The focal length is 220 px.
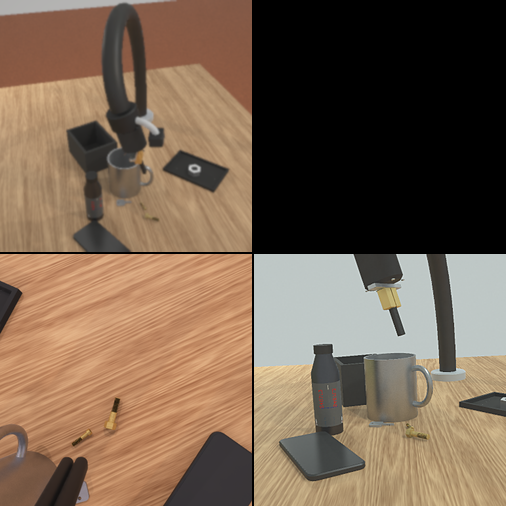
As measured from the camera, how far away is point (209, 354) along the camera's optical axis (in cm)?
26.9

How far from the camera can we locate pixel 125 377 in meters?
0.269

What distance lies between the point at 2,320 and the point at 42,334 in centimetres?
5.2

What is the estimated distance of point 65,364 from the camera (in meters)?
0.274

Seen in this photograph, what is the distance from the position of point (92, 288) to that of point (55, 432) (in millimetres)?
191

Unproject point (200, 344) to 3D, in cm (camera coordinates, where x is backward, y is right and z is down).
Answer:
(-27.1, 9.5, -4.5)

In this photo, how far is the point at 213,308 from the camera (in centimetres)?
27.6

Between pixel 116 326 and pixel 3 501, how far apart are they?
21.2 centimetres

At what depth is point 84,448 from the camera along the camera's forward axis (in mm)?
260

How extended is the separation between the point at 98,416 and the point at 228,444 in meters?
0.155

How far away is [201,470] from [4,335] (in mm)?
294

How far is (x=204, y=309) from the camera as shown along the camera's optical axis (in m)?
0.277

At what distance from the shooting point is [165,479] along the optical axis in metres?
0.252

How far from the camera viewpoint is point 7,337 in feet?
0.922

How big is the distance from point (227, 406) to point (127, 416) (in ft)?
0.403

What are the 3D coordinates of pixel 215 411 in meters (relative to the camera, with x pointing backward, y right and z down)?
(-0.260, 0.109, 0.038)

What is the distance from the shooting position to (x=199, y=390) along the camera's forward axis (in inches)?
10.39

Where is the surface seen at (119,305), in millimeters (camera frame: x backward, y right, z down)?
(-281, -9, -97)
